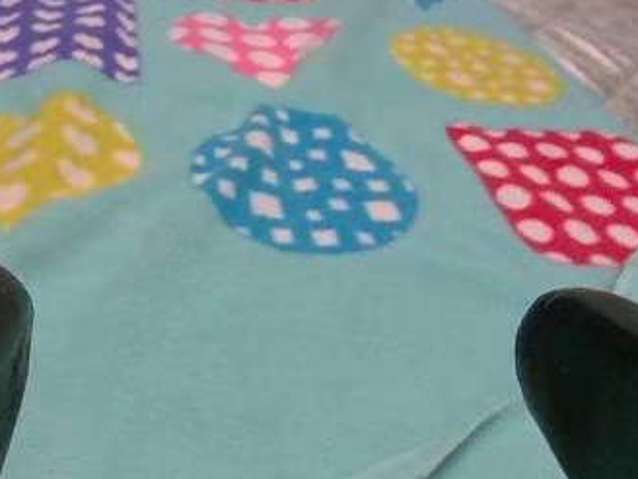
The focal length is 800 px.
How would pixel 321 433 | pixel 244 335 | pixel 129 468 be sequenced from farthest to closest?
pixel 244 335 > pixel 321 433 > pixel 129 468

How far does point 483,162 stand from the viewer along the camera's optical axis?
49.7cm

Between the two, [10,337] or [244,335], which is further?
[244,335]

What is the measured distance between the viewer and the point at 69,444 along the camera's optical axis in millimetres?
258

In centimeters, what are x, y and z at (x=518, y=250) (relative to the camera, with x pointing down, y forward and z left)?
(0.6, 42.2, -10.2)

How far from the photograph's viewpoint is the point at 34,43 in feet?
1.624

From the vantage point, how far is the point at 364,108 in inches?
20.68

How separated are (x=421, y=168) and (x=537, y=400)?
38.1cm

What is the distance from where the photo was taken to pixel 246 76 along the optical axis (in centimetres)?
53.0

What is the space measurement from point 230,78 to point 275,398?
0.282 m

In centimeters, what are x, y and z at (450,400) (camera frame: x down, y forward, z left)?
(6.2, 31.3, -5.1)

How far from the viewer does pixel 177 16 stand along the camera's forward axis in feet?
1.946

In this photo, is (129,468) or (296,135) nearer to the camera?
(129,468)

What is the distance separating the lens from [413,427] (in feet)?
0.971

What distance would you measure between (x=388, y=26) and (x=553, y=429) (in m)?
0.605

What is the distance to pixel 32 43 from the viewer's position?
1.623ft

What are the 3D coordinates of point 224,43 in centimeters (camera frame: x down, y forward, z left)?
(-14.1, 57.1, 6.8)

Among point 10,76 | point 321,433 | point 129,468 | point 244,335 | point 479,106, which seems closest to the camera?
point 129,468

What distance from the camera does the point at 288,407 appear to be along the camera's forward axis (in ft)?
0.965

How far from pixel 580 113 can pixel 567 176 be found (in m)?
0.110

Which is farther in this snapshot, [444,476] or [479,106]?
[479,106]

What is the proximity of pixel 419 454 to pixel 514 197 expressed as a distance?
0.745ft

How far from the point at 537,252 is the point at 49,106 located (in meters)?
0.273
